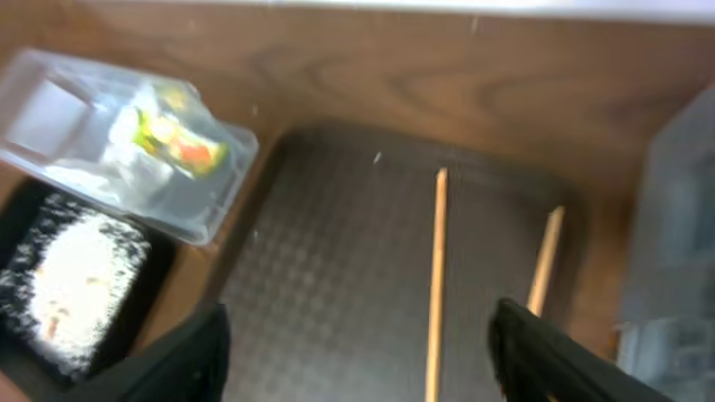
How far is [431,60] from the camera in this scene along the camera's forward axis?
37.9 cm

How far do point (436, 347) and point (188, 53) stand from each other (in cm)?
49.8

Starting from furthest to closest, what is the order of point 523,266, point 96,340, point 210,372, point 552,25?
point 96,340 > point 552,25 > point 523,266 > point 210,372

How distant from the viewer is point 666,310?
0.652ft

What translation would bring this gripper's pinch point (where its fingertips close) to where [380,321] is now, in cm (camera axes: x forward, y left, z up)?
(20.9, -2.2, -6.7)

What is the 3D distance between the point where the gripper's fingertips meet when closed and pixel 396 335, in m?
0.218

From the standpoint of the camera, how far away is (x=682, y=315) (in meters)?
0.185

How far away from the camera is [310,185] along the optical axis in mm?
371

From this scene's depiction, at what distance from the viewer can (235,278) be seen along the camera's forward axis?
360 millimetres

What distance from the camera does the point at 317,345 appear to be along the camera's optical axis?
0.313 meters

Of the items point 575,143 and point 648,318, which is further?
point 575,143

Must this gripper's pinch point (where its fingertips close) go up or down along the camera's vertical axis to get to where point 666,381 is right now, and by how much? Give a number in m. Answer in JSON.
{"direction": "down", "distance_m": 0.058}

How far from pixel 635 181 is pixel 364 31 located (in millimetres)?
309

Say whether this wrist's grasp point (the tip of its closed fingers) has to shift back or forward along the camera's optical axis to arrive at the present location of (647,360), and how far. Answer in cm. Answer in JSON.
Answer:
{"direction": "forward", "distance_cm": 10.8}

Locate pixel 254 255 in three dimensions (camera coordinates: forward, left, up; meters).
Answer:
(0.363, 0.100, -0.056)

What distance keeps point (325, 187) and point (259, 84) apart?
175mm

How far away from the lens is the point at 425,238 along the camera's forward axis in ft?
1.038

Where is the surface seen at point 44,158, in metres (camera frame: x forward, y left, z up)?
(0.490, 0.423, 0.056)

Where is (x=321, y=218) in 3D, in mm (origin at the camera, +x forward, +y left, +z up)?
(355, 32, -18)

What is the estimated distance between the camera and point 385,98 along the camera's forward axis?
0.380 metres

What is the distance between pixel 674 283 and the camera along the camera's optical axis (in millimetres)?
200

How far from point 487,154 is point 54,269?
51.7 cm

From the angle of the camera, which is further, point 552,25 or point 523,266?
point 552,25

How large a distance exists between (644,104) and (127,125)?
551 millimetres

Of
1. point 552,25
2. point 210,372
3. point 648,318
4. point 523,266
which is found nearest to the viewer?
point 210,372

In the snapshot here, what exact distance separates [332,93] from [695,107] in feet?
1.053

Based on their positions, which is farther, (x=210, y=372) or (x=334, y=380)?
(x=334, y=380)
